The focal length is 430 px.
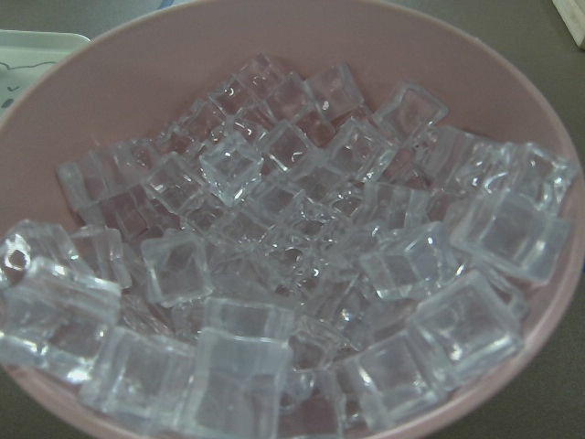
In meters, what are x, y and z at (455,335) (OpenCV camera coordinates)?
(0.045, 0.031, 0.118)

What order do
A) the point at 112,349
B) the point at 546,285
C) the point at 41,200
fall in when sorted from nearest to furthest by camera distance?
the point at 112,349 < the point at 546,285 < the point at 41,200

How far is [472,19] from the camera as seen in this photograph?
370mm

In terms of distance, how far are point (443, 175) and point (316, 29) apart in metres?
0.096

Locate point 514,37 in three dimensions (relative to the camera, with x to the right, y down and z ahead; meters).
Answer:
(0.184, -0.153, 0.353)

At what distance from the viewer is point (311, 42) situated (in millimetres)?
217

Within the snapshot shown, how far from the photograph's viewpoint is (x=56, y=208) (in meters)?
0.177

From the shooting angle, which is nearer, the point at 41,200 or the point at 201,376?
the point at 201,376

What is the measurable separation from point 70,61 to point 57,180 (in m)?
0.050

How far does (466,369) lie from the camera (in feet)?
0.368

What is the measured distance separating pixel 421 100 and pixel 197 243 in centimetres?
12.8

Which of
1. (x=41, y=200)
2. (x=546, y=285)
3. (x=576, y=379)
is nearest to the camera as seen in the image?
(x=546, y=285)

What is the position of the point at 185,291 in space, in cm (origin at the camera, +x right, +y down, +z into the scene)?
(-4.2, 2.7, 16.5)

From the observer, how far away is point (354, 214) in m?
0.196

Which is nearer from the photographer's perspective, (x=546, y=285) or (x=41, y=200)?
(x=546, y=285)

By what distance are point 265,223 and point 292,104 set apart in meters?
0.069

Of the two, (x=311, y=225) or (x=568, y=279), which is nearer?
(x=568, y=279)

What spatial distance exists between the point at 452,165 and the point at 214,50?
0.413ft

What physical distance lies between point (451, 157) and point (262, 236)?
9.0cm

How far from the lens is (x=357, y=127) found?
21.3 cm

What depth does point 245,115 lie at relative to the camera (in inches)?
8.71

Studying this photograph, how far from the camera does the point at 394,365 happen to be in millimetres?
117

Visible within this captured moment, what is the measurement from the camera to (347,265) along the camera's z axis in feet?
0.559
